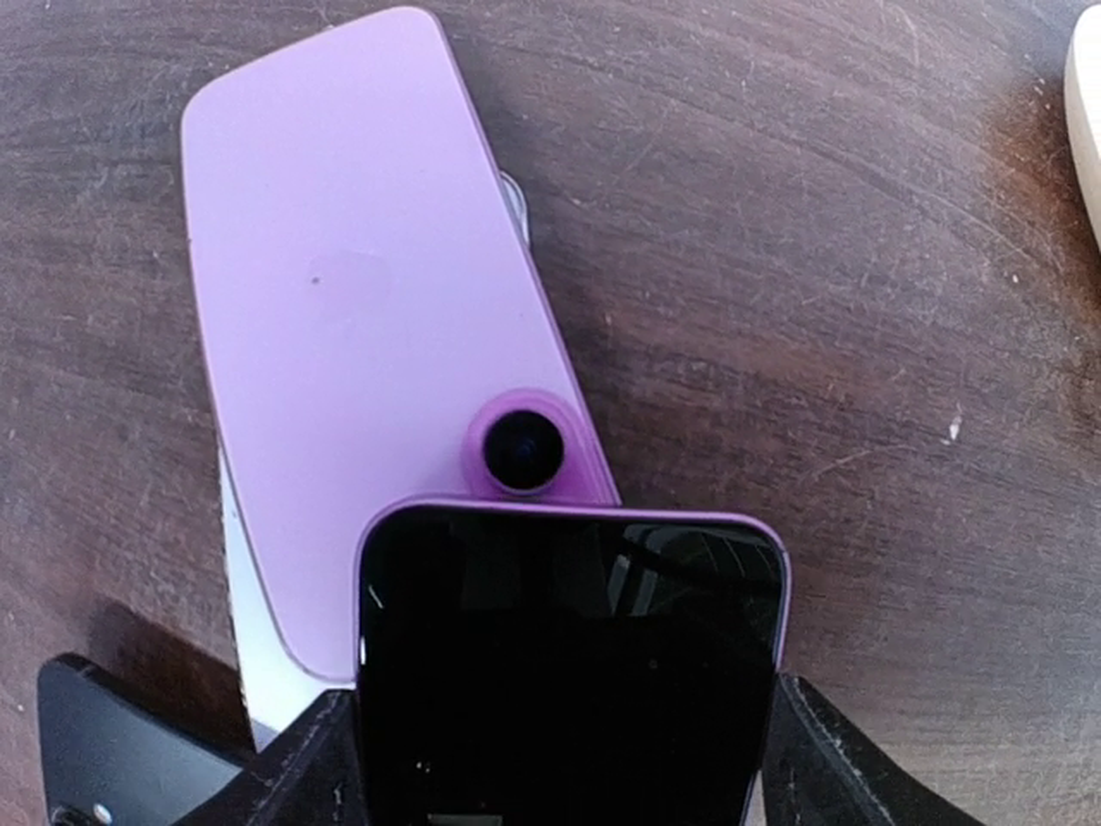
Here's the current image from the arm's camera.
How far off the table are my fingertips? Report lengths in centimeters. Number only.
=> 2
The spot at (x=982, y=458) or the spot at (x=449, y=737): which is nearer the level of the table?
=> spot at (x=982, y=458)
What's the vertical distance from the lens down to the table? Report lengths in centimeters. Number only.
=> 12
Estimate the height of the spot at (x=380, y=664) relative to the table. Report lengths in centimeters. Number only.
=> 3
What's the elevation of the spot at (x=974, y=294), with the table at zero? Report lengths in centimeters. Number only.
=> 0
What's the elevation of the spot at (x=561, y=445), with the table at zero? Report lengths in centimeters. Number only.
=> 2
